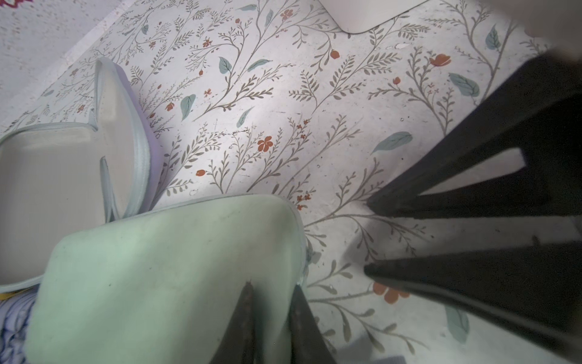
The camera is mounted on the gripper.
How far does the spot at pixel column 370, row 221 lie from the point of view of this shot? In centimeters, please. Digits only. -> 11.9
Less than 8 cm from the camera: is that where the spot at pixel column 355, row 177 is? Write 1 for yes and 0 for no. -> 0
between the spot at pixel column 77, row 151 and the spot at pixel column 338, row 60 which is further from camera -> spot at pixel column 77, row 151
